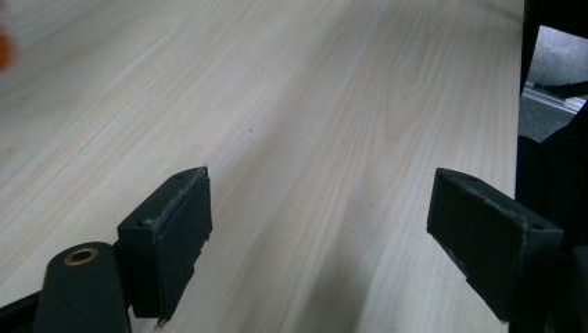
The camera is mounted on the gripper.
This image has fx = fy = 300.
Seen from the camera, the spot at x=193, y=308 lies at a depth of 11.8 cm.
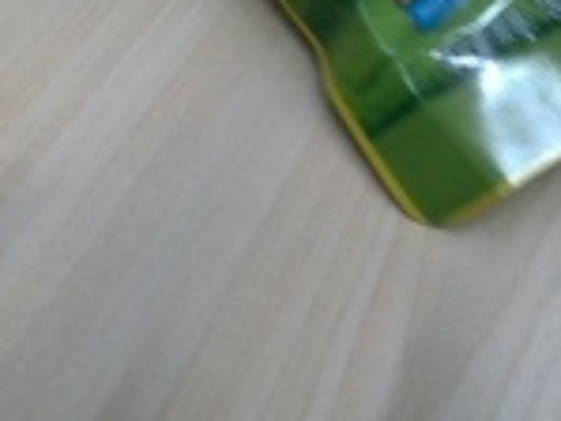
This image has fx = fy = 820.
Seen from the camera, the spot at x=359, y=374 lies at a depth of 13.5 cm.
